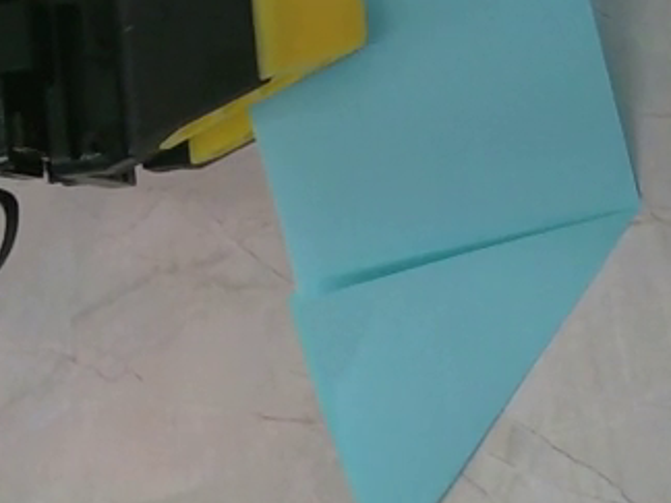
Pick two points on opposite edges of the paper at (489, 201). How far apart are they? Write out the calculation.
Physical size ~ 9.5 cm
Edge pixels: (291, 250), (631, 166)
Size in pixels = sqrt((631 - 291)**2 + (250 - 166)**2) = 350 px
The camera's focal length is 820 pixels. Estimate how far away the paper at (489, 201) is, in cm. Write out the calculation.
Distance = focal length * physical size / size in pixels = 820 * 9.5 / 350 = 22.3 cm
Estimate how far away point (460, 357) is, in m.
0.233
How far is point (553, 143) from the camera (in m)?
0.217
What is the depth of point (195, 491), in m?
0.312
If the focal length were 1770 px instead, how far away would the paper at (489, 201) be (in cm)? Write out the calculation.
Distance = focal length * physical size / size in pixels = 1770 * 9.5 / 350 = 48.0 cm
